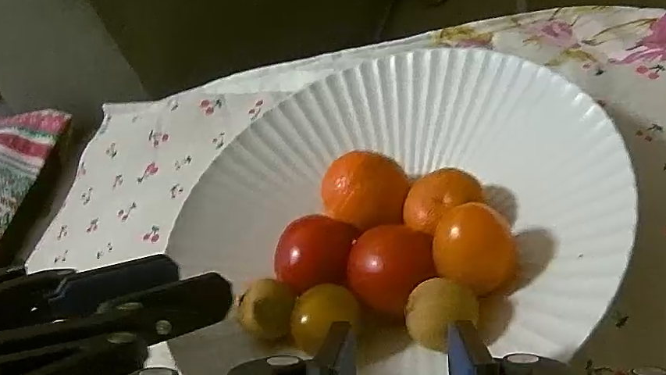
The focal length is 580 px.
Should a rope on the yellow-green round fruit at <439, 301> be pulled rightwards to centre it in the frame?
no

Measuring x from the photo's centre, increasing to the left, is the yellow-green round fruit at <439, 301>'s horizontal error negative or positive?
negative

